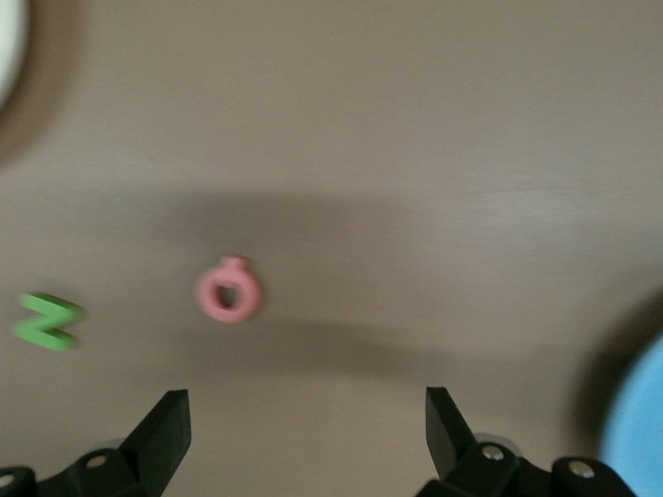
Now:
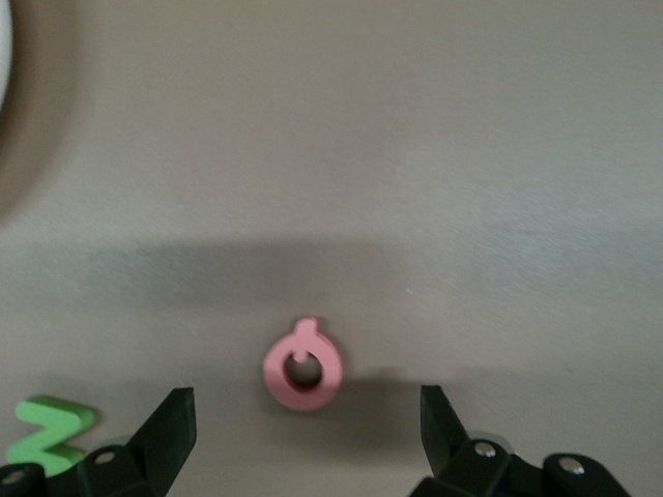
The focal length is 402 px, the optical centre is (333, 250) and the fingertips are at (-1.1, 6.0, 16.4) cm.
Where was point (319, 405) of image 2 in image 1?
[238, 319]
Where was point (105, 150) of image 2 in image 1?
[95, 112]
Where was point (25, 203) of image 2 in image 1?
[31, 146]
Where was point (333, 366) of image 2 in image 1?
[253, 294]
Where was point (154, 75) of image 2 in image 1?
[138, 57]
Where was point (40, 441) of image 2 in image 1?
[40, 325]
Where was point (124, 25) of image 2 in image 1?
[117, 14]
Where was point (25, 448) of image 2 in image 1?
[29, 328]
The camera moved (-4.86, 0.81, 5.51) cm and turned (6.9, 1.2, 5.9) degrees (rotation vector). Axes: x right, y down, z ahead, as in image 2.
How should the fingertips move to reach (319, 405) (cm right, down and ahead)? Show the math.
Match in image 1: (238, 319)
Lens distortion: small
Corrected for the turn = (238, 319) rotated by (-6.9, -1.2, -5.9) degrees = (236, 381)
Shift in x = 236 − 319 = -83 px
Pixels from centre = 236 − 333 = -97 px
Depth = (focal length × move right − pixels from centre × move ahead) / shift = (402 × (-4.86) − (-97) × 5.51) / (-83) = (-1953.72 − (-534.47)) / (-83) = -1419.25 / (-83) = 17.1 cm
Right of the camera = (x − centre x) × depth / focal length = (319 − 333) × 17.1 / 402 = -0.6 cm
Down from the camera = (y − centre y) × depth / focal length = (405 − 250) × 17.1 / 402 = 6.6 cm
From the fingertips = (right, down, depth) − fingertips = (-0.6, 6.6, 17.1) − (-1.1, 6.0, 16.4) = (0.5, 0.6, 0.7) cm
Between the fingers? maybe
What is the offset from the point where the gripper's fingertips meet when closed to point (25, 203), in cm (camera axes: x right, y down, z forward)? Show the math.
Match in image 1: (31, 146)
Lens distortion: small
Corrected for the turn = (31, 146) rotated by (-6.9, -1.2, -5.9) degrees = (17, 227)
Shift in y = 227 − 203 = 24 px
Pixels from centre = 227 − 250 = -23 px
Depth = (focal length × move down − pixels from centre × move ahead) / shift = (402 × 0.81 − (-23) × 5.51) / 24 = (325.62 − (-126.73)) / 24 = 452.35 / 24 = 18.8 cm
Right of the camera ≈ -14.6 cm
Down from the camera ≈ -2.2 cm
From the fingertips = (right, down, depth) − fingertips = (-14.6, -2.2, 18.8) − (-1.1, 6.0, 16.4) = (-13.5, -8.2, 2.4) cm
Between the fingers? no
